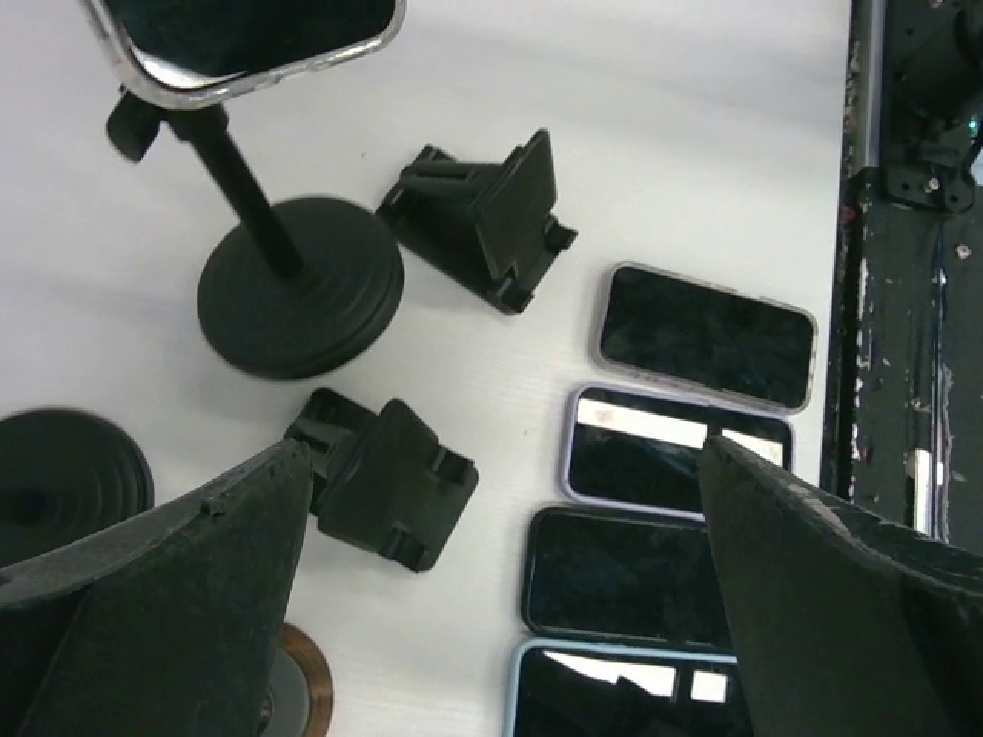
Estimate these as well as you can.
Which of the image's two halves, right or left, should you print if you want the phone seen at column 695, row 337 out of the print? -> Left
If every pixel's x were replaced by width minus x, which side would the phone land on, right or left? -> Left
